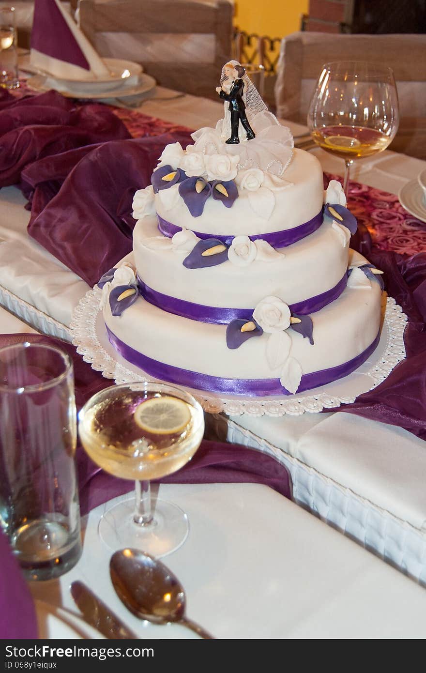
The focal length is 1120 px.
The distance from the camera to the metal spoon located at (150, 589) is 99cm.
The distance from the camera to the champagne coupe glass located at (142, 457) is 97cm.
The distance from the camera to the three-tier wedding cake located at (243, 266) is 118cm.
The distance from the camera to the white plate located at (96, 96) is 220cm.
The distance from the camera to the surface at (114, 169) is 160cm.
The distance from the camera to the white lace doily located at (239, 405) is 120cm.
